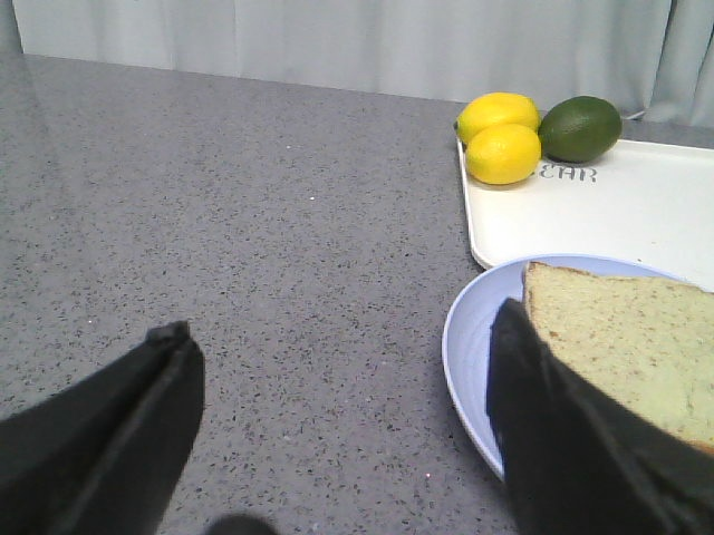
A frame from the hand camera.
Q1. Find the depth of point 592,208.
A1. About 0.512 meters

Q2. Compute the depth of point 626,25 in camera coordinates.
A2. About 0.646 meters

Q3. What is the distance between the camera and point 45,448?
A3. About 0.066 meters

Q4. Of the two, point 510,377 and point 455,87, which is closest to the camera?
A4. Point 510,377

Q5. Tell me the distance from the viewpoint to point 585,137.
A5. About 0.550 meters

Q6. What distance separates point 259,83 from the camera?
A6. About 0.715 meters

